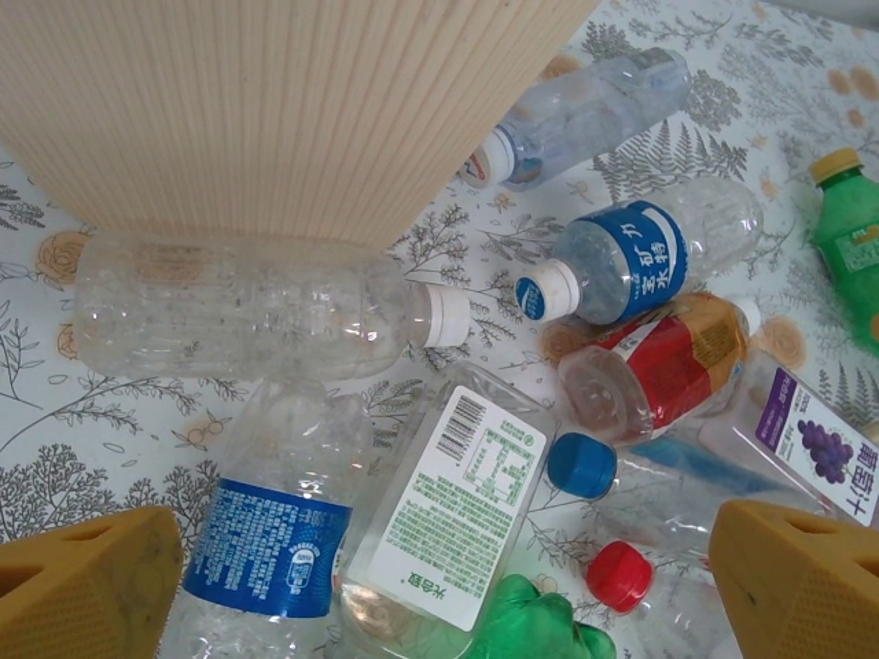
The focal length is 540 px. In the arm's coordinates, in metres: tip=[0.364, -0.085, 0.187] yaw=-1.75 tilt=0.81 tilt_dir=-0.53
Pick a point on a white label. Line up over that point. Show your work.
White label: pixel (460, 507)
Going straight down, the gripper lands at: (336, 516)
Gap right in the image ~ 0.056 m
Gap up in the image ~ 0.002 m
Image right, in the arm's axes = (cos(yaw), sin(yaw)) = (cos(-1.75), sin(-1.75)) = (-0.178, -0.984)
Image up, in the arm's axes = (-sin(yaw), cos(yaw)) = (0.984, -0.178)
Move = gap right * image right + gap up * image up = 0.056 * (-0.178, -0.984) + 0.002 * (0.984, -0.178) = (-0.008, -0.055) m
New position = tip + move = (0.364, -0.085) + (-0.008, -0.055) = (0.356, -0.140) m
Length of the move = sqrt((-0.008)**2 + (-0.055)**2) = 0.056 m
Already lined up (within 0.02 m)? 0.056 >= 0.02, so no
